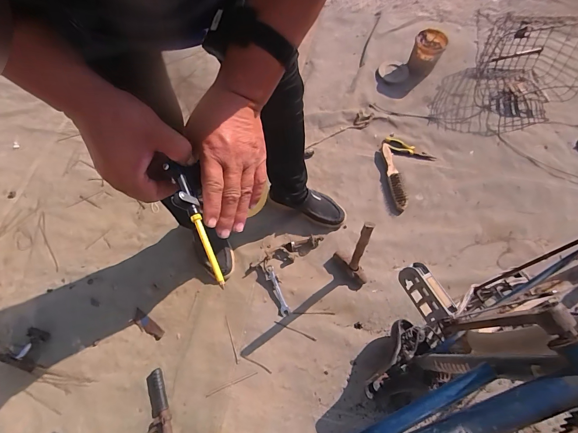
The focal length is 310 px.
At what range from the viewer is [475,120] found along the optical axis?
45.84 inches

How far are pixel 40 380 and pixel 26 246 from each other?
421 millimetres

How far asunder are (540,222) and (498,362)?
0.818 meters

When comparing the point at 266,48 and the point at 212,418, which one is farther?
the point at 212,418

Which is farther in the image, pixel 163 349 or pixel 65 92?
pixel 163 349

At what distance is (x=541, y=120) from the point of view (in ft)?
3.783

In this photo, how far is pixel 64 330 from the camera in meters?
0.885

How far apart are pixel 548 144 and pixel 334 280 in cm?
92.2

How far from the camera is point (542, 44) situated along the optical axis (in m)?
1.237

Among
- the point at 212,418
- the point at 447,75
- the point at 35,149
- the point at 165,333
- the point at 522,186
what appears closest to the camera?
the point at 212,418

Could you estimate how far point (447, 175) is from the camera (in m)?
1.055

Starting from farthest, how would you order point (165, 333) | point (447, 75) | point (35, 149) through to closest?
point (447, 75)
point (35, 149)
point (165, 333)

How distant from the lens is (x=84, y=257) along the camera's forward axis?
98.2 cm

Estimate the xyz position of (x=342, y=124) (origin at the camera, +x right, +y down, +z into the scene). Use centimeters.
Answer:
(20.4, -34.9, 117.7)

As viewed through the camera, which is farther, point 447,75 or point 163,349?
point 447,75

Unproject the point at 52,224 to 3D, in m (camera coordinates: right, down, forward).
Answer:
(-0.780, 0.027, 1.021)

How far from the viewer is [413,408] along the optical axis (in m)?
0.433

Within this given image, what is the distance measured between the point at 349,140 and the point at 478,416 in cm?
97.2

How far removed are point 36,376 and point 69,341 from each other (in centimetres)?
11.3

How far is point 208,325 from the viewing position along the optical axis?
0.891m

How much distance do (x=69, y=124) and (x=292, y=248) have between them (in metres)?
0.989

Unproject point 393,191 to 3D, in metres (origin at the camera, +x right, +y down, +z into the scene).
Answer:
(0.347, -0.084, 1.029)

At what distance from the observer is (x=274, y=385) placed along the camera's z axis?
82.4 cm
